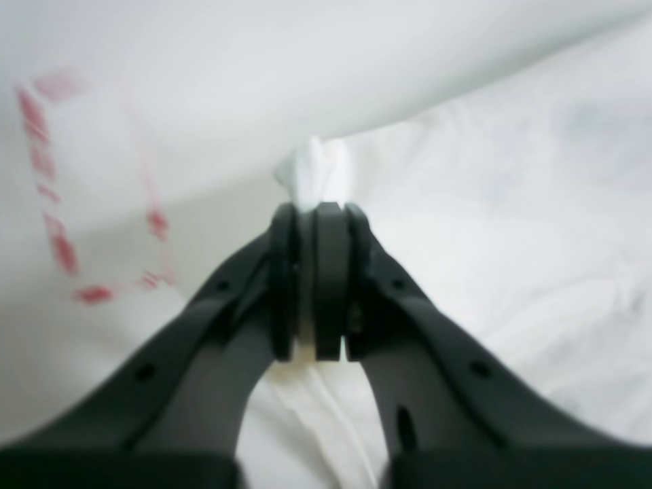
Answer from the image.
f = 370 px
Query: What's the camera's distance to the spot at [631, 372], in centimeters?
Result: I'd estimate 21.2 cm.
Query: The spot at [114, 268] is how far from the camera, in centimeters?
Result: About 24.8 cm.
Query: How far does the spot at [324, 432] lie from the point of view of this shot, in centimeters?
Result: Close to 22.4 cm.
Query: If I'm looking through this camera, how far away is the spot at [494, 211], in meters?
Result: I'd say 0.233 m.
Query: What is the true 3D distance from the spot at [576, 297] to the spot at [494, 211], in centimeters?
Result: Estimated: 6.9 cm.
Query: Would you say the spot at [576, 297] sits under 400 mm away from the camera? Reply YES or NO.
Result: YES
